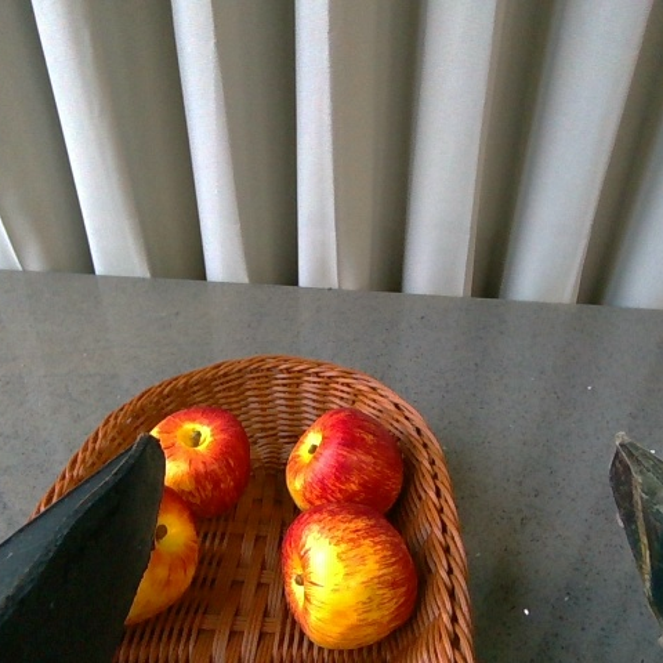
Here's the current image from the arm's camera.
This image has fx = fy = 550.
The axial distance from the jaws to the wicker basket near 439,497 is 15.1 centimetres.
Seen from the wrist camera, the wicker basket near 439,497 is offset from the fingertips by 5.4 centimetres to the right.
According to the wrist camera, the wicker basket near 439,497 sits relative to the claw's center line at 16.9 centimetres down.
